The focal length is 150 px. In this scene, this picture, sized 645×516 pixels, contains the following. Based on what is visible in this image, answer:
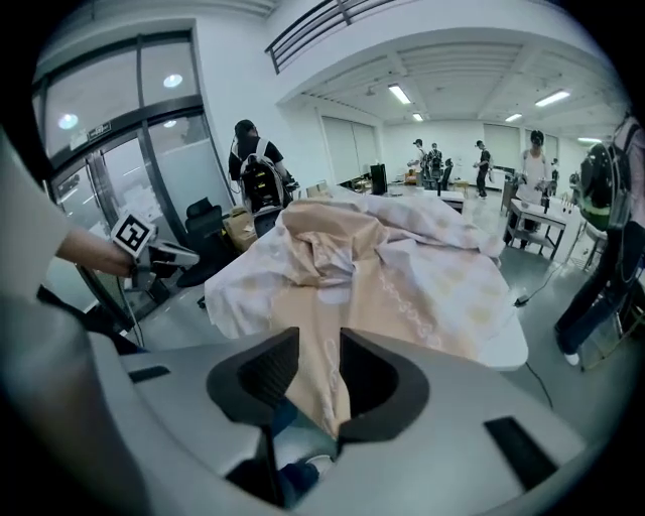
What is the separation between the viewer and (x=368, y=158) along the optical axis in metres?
4.986

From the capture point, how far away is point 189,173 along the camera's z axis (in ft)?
5.650

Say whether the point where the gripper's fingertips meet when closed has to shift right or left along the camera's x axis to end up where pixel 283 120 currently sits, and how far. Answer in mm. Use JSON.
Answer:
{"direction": "left", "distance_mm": 665}

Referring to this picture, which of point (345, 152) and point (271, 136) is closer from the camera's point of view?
point (271, 136)

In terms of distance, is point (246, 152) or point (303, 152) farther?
point (303, 152)

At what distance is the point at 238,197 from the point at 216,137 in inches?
39.08

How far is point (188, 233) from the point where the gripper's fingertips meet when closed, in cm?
215.2

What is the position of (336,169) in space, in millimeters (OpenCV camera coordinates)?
(445, -2331, 3861)

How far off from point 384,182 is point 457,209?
4.113 m

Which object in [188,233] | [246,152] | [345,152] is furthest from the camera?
[345,152]

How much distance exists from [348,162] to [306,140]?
189.1 centimetres

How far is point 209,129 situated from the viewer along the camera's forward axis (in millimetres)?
1646

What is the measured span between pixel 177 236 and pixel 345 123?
505.9 cm

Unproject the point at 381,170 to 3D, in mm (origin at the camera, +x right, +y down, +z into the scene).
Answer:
(2147, -2928, 4723)

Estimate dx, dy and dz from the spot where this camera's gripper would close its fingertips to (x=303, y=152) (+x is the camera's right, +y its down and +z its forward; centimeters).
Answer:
(-32.2, -215.1, 268.2)

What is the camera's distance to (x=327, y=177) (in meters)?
3.408

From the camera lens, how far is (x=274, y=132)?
2.219 metres

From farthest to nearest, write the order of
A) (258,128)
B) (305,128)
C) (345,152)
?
(345,152), (305,128), (258,128)

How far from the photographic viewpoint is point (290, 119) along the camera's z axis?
7.695 feet

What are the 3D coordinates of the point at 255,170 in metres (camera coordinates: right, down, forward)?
(-0.466, -0.607, 0.976)

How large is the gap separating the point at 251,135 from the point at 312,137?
252.2 cm

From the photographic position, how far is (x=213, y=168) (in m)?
1.952

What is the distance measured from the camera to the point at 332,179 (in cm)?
354.3

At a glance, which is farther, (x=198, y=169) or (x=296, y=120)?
(x=296, y=120)

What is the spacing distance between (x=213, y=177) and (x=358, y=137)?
4.692m

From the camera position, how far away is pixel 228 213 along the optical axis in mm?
2325
